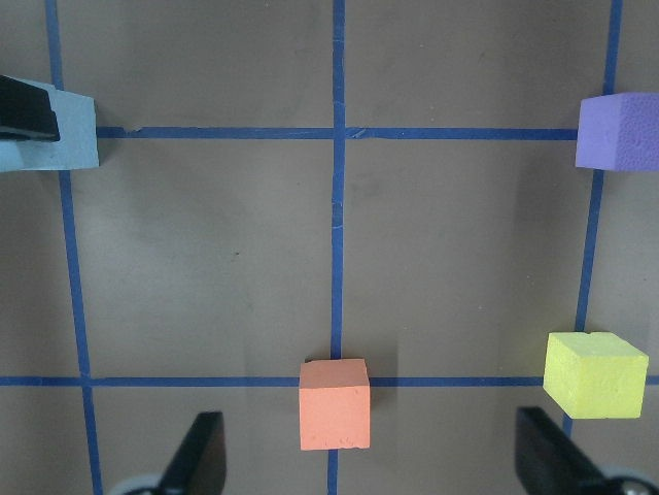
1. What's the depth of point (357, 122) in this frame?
It's 0.42 m away.
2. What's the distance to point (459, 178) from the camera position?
It's 0.43 m away.
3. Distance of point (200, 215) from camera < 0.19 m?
No
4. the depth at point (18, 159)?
I'd estimate 0.32 m.
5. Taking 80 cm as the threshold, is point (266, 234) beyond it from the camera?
No
